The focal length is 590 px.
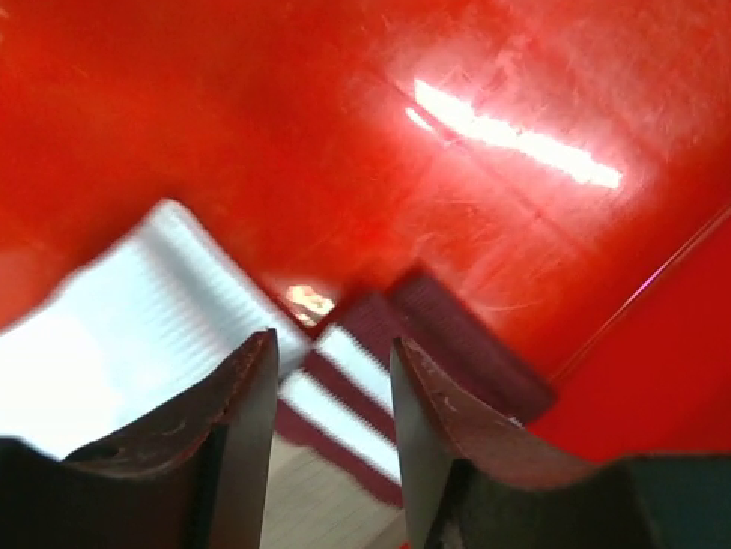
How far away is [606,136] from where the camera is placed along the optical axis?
0.616ft

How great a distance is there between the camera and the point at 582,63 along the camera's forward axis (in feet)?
0.596

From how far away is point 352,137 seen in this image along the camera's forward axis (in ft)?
0.614

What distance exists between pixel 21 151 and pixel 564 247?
0.601 feet

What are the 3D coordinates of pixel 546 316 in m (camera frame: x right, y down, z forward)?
(0.063, 0.015, 0.206)

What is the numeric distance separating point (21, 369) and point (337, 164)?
0.135 meters

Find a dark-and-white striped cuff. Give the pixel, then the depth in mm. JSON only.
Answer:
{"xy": [345, 415], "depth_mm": 206}

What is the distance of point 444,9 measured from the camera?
0.176 meters

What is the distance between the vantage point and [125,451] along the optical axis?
71mm

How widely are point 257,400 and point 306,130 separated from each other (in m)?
0.096

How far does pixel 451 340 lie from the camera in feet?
0.657

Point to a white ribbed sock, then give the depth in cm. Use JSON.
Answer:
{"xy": [139, 328], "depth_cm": 19.5}

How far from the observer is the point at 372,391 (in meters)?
0.205

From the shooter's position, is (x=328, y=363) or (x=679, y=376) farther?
(x=328, y=363)

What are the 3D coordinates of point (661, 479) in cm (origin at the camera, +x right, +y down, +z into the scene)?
(1.8, 1.3, 3.7)

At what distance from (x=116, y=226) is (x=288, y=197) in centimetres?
5.9

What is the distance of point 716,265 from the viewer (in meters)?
0.186
